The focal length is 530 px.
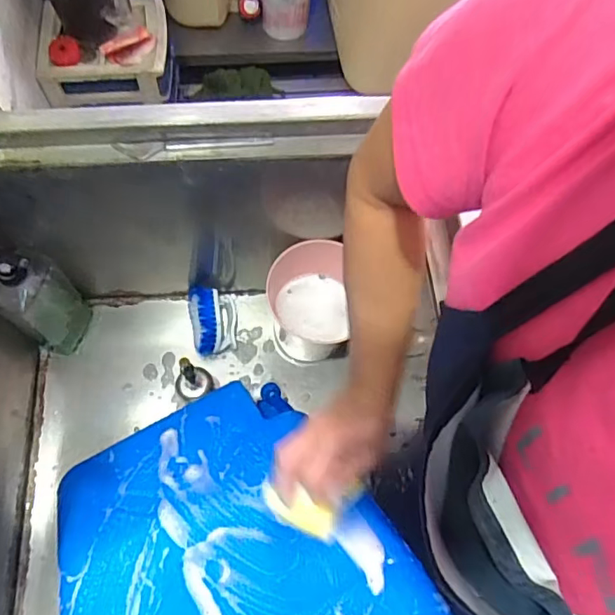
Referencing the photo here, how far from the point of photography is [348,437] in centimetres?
49.8

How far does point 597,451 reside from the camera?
0.733 ft

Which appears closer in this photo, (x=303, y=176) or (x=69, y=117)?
(x=69, y=117)

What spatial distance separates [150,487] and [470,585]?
1.308 feet

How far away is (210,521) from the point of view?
1.774 feet

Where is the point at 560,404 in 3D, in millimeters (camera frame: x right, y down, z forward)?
(109, 42, 243)

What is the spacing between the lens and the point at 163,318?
0.91 meters

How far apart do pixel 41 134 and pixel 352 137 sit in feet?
1.06

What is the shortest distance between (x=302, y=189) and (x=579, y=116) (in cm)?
43.1

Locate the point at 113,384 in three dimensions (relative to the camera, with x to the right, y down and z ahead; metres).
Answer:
(-0.318, 0.125, 0.851)

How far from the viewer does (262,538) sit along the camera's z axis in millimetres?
513

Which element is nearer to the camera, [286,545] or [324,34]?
[286,545]

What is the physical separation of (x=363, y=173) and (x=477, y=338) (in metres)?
0.20

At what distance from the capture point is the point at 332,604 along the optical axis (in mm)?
452

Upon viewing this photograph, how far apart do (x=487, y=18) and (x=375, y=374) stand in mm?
338

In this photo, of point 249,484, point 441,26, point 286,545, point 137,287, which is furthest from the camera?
point 137,287

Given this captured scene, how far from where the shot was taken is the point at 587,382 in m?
0.23

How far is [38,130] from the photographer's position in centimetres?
50.9

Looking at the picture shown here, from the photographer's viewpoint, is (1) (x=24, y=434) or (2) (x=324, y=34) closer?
(1) (x=24, y=434)

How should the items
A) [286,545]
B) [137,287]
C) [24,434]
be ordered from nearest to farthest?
[286,545] < [24,434] < [137,287]

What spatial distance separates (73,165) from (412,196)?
38.4 cm

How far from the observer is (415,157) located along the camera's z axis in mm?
305

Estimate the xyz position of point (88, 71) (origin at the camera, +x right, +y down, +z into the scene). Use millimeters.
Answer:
(-289, -310, 658)
